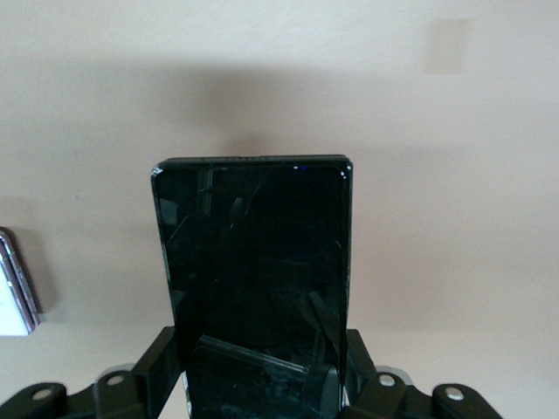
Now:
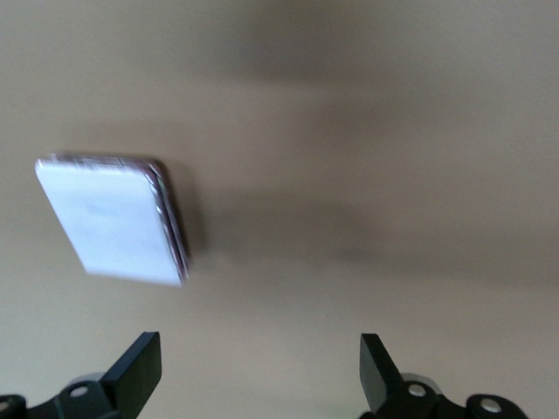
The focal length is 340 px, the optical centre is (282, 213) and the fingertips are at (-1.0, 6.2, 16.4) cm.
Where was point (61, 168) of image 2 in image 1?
out of view
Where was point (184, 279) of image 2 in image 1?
[32, 328]
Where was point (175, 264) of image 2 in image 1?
[22, 314]
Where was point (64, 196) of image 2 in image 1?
out of view
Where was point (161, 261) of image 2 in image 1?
[7, 313]
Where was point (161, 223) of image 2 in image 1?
[6, 282]
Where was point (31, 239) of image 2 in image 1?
out of view
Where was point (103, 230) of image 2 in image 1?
out of view
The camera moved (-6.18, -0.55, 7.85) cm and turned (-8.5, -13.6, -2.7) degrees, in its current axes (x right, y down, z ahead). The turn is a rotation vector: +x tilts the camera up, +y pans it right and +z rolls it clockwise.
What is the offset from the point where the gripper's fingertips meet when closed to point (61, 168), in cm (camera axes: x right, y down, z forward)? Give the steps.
Match in image 1: out of view, so can't triangulate
Depth by eye: about 18.8 cm
Right of the camera: about -12.4 cm
Down from the camera: about -2.5 cm
From the fingertips = (right, down, depth) - fingertips = (-12.4, -2.5, 18.8) - (-1.0, 6.2, 16.4) = (-11.4, -8.7, 2.4) cm
Would closing now pinch that exact spot? no
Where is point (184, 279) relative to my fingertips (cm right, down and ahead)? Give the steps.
Match in image 1: (32, 328)
Lens distortion: small
With the camera's turn undone = (32, 328) rotated by (8.5, 13.6, 2.7) degrees = (142, 255)
Parallax in x = 142 - 184 = -42 px
Pixels from centre = 142 - 282 = -140 px
Depth = (focal length * move right - pixels from centre * move ahead) / parallax = (340 * (-6.18) - (-140) * 7.85) / (-42) = (-2101.2 - (-1099)) / (-42) = -1002.2 / (-42) = 23.9 cm
Right of the camera = (x - centre x) * depth / focal length = (184 - 282) * 23.9 / 340 = -6.9 cm
Down from the camera = (y - centre y) * depth / focal length = (279 - 213) * 23.9 / 340 = 4.6 cm
From the fingertips = (right, down, depth) - fingertips = (-6.9, 4.6, 23.9) - (-1.0, 6.2, 16.4) = (-5.9, -1.6, 7.5) cm
Would closing now pinch that exact spot? no
